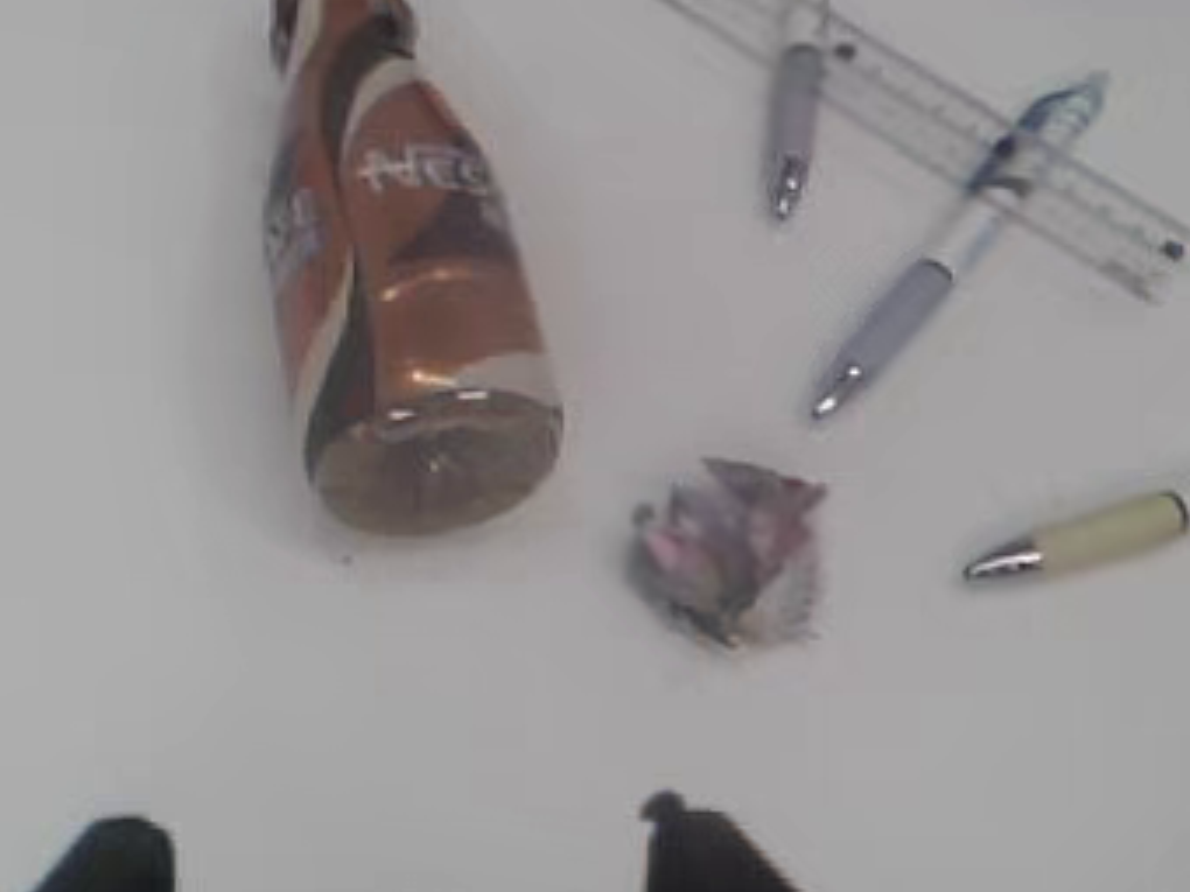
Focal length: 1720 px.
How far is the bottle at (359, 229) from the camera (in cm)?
38.3
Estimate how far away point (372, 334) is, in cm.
35.6
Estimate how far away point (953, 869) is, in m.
0.37
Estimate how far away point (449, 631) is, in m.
0.38
